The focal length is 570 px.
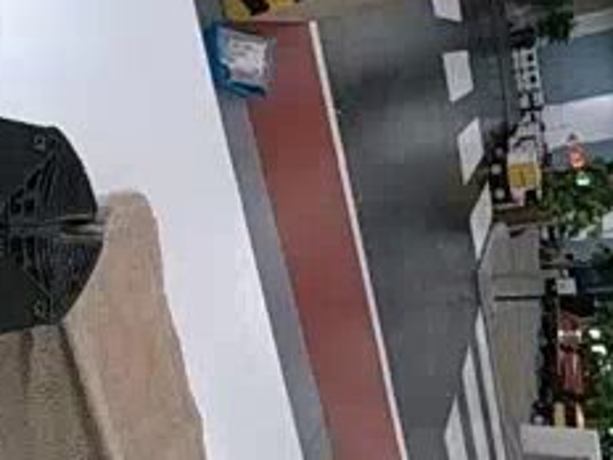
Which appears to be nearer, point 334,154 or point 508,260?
point 334,154

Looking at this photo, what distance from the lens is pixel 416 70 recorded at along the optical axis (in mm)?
5120

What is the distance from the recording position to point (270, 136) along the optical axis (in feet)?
7.929

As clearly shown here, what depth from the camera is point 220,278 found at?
54.9 centimetres

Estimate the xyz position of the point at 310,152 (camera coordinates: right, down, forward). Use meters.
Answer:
(0.017, -0.377, 2.771)

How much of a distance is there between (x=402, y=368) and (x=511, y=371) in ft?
15.877

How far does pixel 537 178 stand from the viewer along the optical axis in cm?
835.0

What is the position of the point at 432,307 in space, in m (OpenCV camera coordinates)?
(1.008, 0.629, 4.662)

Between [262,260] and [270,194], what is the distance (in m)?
0.293

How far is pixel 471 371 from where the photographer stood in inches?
228.21

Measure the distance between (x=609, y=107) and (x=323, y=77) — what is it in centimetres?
1289.8

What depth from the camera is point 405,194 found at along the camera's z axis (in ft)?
14.208

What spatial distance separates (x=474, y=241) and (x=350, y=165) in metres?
4.048

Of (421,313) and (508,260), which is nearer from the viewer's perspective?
(421,313)

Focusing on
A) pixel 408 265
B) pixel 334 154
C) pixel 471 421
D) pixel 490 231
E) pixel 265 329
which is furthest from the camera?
pixel 490 231

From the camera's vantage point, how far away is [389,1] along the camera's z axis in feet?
14.941

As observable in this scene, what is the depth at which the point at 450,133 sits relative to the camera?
6281 mm

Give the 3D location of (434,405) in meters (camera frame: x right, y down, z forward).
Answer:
(0.963, 1.327, 4.358)

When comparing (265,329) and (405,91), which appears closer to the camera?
(265,329)

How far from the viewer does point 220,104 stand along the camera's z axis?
2076 millimetres

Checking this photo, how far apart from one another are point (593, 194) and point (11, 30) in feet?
30.742

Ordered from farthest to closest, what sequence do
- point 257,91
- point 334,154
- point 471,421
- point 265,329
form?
point 471,421
point 334,154
point 257,91
point 265,329

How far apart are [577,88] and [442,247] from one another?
10.591m
